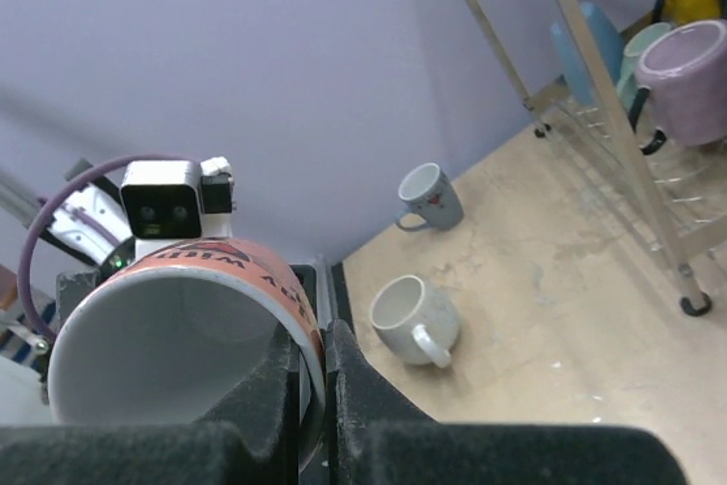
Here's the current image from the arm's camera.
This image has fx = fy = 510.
From the handle at (442, 357), the spot where the mug at (416, 318) is lies, in the camera's frame, 0.026 m left, 0.042 m up and 0.013 m forward.
the on-screen vertical direction for getting the cup to the mug is down
